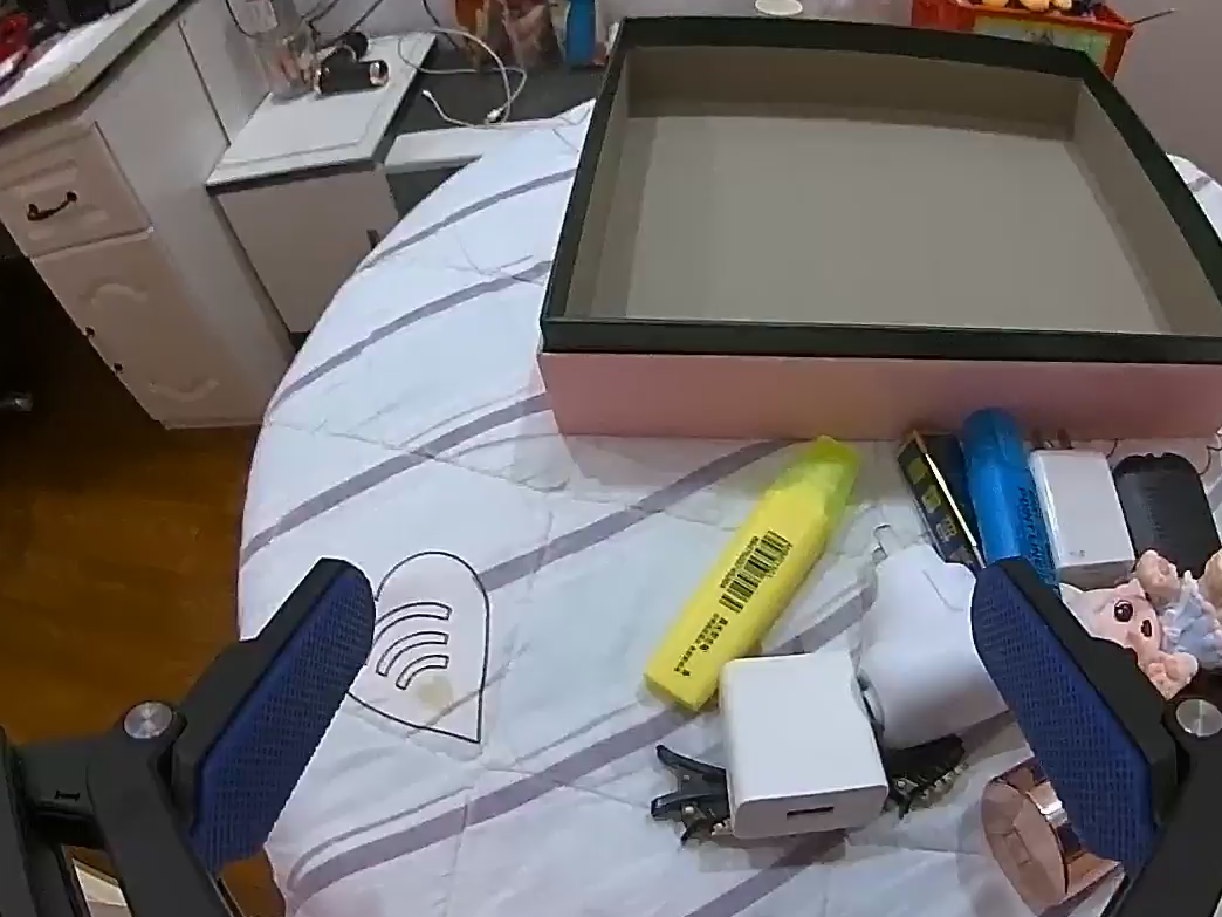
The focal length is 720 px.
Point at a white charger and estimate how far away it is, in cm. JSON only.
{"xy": [1077, 486], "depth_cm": 22.6}
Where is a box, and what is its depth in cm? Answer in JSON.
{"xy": [816, 227], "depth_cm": 33.7}
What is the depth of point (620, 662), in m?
0.21
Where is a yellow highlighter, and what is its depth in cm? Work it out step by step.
Location: (726, 618)
Edge pixels: (724, 549), (791, 596)
Span in pixels = sqrt((791 - 724)**2 + (596 - 549)**2) = 82 px
Real span ~ 2.6 cm
Depth = focal length * real span / span in pixels = 720 * 2.6 / 82 = 22.8 cm
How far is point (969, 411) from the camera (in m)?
0.25
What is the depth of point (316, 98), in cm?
102.3
